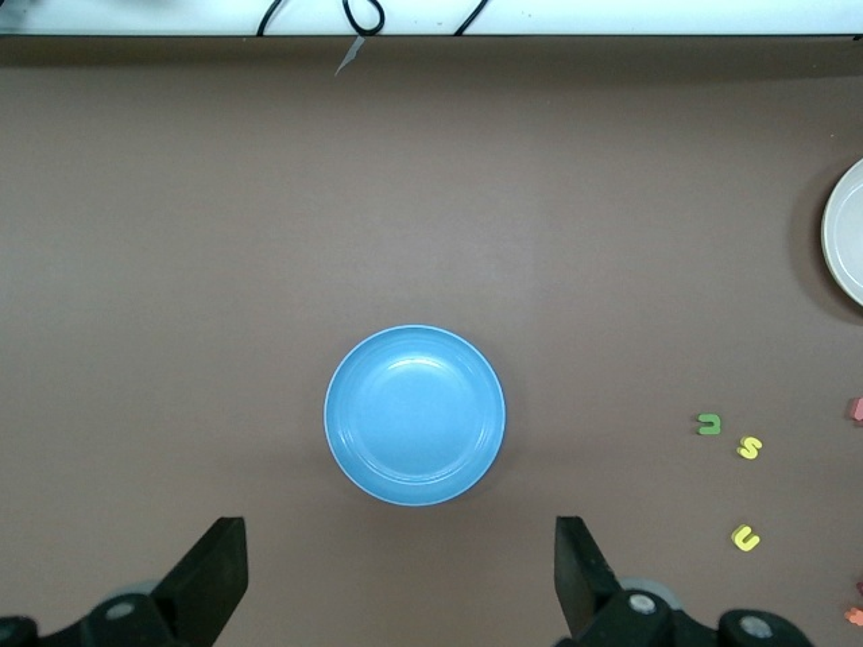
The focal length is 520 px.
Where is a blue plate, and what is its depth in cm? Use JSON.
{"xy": [414, 411], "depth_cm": 58.7}
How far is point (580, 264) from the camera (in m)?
0.594
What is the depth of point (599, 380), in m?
0.592
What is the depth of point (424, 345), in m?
0.585
